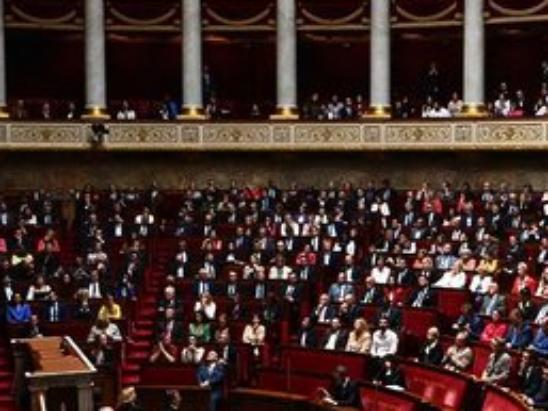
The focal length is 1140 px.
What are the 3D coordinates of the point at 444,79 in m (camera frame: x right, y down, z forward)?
(5.13, -3.79, 34.28)

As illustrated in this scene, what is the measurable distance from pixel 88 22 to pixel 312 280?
13057mm

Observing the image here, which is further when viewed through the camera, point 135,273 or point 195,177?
point 195,177

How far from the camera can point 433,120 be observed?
2963cm

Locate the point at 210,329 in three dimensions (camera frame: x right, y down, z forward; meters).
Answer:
(-1.11, 2.17, 20.19)

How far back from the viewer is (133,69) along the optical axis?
35.8 m

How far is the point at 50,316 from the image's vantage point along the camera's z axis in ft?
64.8

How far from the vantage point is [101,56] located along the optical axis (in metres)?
32.3

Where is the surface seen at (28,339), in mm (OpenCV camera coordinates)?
(-3461, 1925, 16669)

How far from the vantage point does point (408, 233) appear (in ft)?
78.9

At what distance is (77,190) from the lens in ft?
103

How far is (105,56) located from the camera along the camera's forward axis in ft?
112

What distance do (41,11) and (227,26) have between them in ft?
16.4

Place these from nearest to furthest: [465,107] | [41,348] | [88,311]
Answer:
[41,348], [88,311], [465,107]

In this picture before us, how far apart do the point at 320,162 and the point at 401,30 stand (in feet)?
14.3

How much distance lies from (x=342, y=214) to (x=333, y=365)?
7749mm

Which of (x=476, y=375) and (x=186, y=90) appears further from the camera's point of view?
(x=186, y=90)

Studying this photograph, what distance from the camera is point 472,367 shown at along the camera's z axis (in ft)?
55.5

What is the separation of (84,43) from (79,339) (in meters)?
16.9

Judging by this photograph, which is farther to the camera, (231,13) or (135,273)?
(231,13)

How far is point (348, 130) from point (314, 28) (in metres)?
3.45

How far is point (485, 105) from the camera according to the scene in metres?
29.5

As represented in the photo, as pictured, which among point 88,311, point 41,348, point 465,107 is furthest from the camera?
point 465,107
